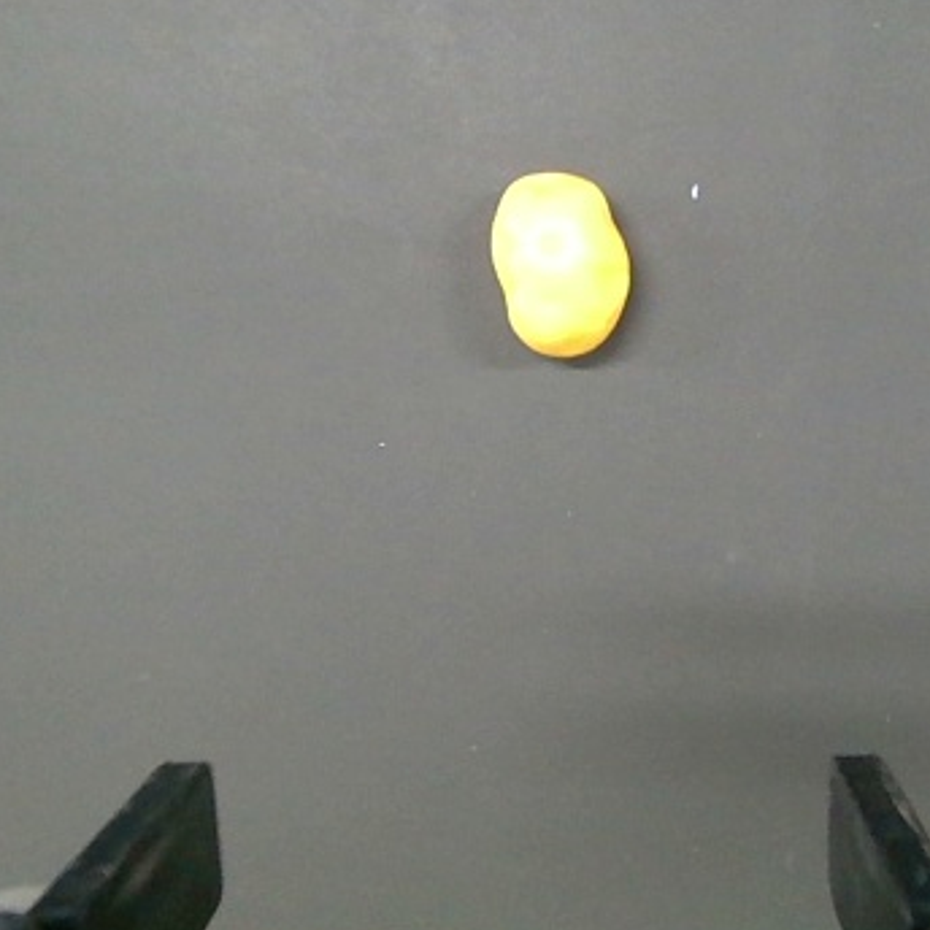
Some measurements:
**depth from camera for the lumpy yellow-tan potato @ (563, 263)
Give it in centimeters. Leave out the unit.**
51.5

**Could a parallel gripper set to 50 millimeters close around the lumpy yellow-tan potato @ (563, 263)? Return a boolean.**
false

